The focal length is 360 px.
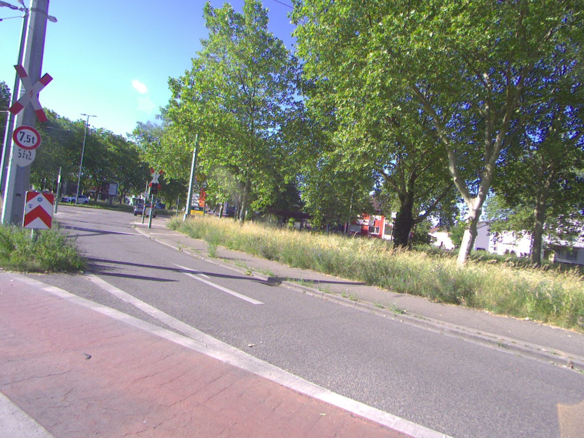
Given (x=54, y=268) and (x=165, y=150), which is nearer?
(x=54, y=268)

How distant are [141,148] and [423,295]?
4588 cm

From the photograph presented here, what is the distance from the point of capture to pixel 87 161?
253 feet

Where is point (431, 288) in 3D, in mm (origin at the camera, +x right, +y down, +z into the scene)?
(3715, 1769, 9342)

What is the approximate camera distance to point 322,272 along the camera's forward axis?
38.8 feet

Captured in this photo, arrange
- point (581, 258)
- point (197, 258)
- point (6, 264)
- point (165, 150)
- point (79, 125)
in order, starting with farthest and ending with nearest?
point (79, 125) > point (581, 258) > point (165, 150) > point (197, 258) > point (6, 264)

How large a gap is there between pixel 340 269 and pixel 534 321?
5418mm

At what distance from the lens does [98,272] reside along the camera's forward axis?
27.4 feet

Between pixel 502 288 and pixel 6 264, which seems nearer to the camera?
pixel 6 264

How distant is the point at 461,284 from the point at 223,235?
12022 millimetres

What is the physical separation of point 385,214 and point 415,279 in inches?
1860

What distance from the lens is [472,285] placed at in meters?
9.40

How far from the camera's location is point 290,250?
1317 centimetres

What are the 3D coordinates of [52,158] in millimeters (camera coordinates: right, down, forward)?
(-43880, -10675, 68657)

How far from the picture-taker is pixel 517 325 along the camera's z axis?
7279 millimetres

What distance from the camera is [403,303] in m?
8.36

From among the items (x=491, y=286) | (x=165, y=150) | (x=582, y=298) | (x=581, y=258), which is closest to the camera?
(x=582, y=298)

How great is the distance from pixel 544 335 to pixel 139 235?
19372 millimetres

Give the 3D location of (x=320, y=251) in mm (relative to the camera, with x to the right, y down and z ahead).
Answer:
(939, 1030, 11669)

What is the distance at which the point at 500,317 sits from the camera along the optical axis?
7793 mm

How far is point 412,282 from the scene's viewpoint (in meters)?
9.46

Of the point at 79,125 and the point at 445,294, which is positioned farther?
the point at 79,125

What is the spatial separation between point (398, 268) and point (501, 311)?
2.97 meters
